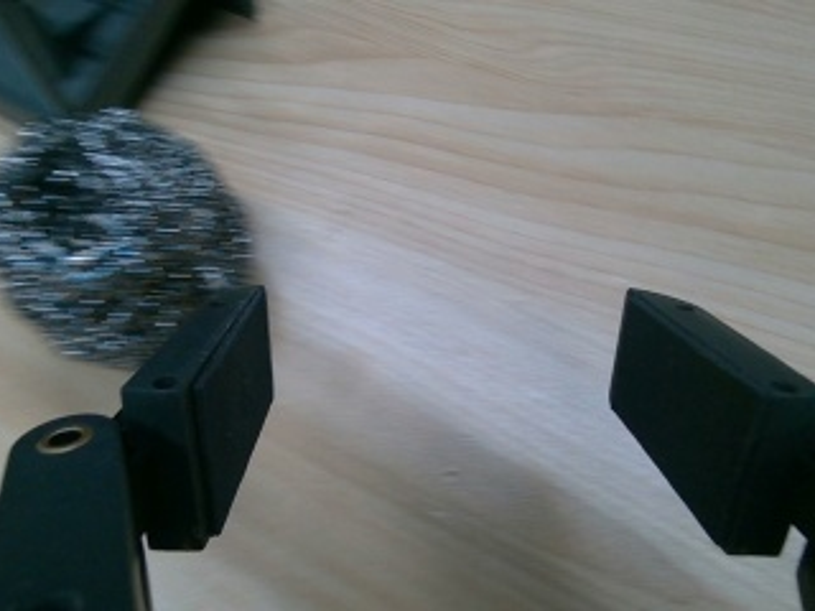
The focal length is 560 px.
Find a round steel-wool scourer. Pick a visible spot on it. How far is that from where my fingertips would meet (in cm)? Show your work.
Where the fingertips would meet: pixel (440, 337), depth ≈ 11.2 cm
Round steel-wool scourer: pixel (105, 217), depth ≈ 12.6 cm
Ahead = object depth − fingertip depth = 12.6 − 11.2 = 1.4 cm
Right of the fingertips ≈ -7.5 cm
Down from the fingertips ≈ -2.6 cm
Straight-line distance = √(ahead² + right² + down²) = √(1.4² + (-7.5)² + (-2.6)²) = 8.1 cm
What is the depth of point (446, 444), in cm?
13.5
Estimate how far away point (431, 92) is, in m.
0.199
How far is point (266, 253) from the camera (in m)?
0.167
